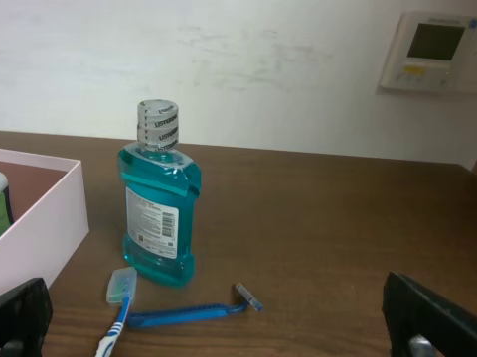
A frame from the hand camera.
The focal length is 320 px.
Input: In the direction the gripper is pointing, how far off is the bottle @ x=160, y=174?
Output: 15.7 cm
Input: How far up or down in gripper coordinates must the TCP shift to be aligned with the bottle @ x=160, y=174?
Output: 3.1 cm down
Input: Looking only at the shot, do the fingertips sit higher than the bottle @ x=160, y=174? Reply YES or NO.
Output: NO
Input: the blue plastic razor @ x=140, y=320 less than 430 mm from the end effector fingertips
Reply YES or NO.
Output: YES
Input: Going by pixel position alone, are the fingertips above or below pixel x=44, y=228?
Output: Below
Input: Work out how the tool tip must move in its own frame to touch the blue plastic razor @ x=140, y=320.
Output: 5.4 cm left; 14.9 cm down; 12.2 cm forward
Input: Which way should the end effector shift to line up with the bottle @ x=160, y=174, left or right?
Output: Left
